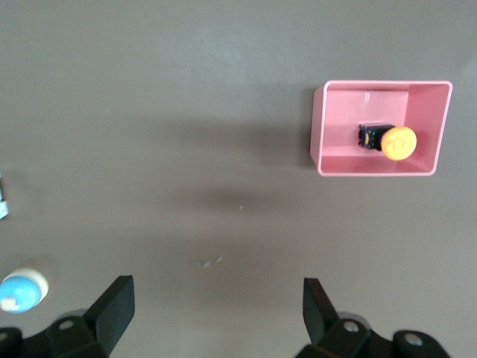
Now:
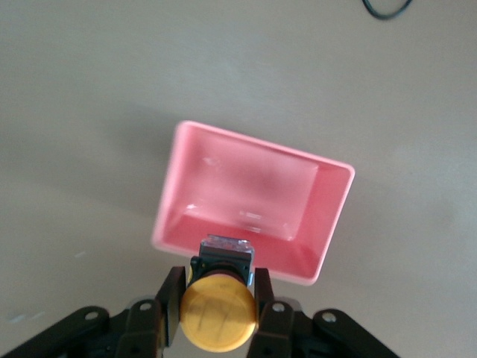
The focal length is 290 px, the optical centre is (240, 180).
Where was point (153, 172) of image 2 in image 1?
[286, 131]
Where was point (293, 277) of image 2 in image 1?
[417, 173]
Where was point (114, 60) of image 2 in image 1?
[243, 54]
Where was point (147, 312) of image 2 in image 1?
on the gripper
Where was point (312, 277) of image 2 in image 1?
[431, 170]
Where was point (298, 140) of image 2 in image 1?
[389, 77]
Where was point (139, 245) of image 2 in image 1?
[284, 188]
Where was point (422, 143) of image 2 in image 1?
out of view
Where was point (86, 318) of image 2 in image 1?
on the gripper
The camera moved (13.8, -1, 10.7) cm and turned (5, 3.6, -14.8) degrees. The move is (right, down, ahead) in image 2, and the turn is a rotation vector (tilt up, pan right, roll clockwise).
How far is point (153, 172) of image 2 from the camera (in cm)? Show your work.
Match in image 1: (286, 131)
Lens distortion: small
Without the rotation = (286, 131) rotated by (-5, -3.6, 14.8) degrees = (275, 168)
Parallax in x = 275 - 153 = 122 px
Pixels from centre = 275 - 240 = 35 px
Depth = (focal length * move right - pixels from centre * move ahead) / parallax = (290 * 13.8 - 35 * 10.7) / 122 = (4002 - 374.5) / 122 = 3627.5 / 122 = 29.7 cm
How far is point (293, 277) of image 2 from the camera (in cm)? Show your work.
Match in image 1: (417, 173)
Lens distortion: small
Without the rotation = (417, 173) rotated by (-5, -3.6, 14.8) degrees = (387, 240)
Parallax in x = 387 - 293 = 94 px
Pixels from centre = 387 - 240 = 147 px
Depth = (focal length * move right - pixels from centre * move ahead) / parallax = (290 * 13.8 - 147 * 10.7) / 94 = (4002 - 1572.9) / 94 = 2429.1 / 94 = 25.8 cm
